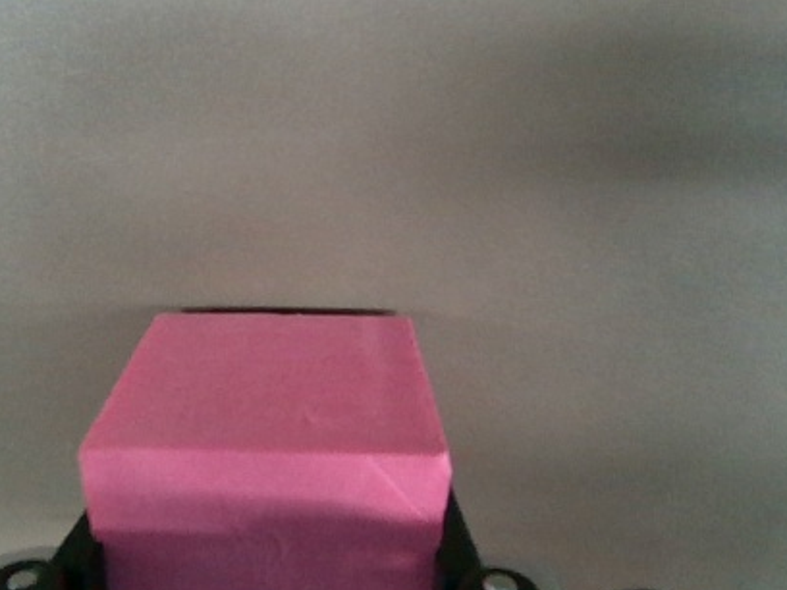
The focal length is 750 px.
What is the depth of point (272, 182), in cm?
16.8
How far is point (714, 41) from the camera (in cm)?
15.6
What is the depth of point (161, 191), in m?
0.169
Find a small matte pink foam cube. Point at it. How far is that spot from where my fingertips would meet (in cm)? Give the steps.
Where the fingertips would meet: pixel (279, 535), depth ≈ 16.4 cm
Small matte pink foam cube: pixel (267, 455), depth ≈ 12.1 cm
Ahead = object depth - fingertip depth = 12.1 - 16.4 = -4.3 cm
Right of the fingertips ≈ 0.1 cm
Down from the fingertips ≈ -3.0 cm
Total distance = sqrt(ahead^2 + right^2 + down^2) = sqrt((-4.3)^2 + 0.1^2 + (-3.0)^2) = 5.2 cm
